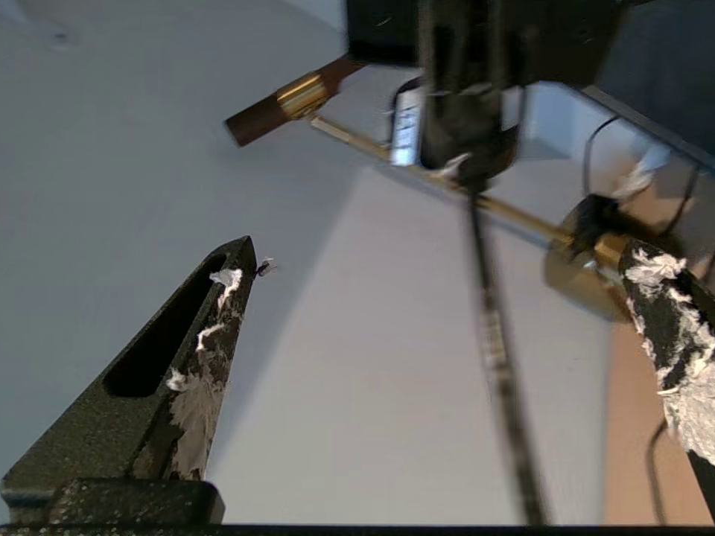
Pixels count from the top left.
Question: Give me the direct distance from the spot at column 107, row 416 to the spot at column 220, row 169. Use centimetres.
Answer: 50.0 centimetres

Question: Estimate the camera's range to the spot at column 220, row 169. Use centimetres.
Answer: 54.6 centimetres

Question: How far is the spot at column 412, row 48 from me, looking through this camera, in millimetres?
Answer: 198 millimetres

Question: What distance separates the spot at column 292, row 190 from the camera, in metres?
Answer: 0.561 metres

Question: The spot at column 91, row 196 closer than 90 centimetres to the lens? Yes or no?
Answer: yes

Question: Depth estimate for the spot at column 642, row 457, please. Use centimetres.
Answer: 43.6 centimetres

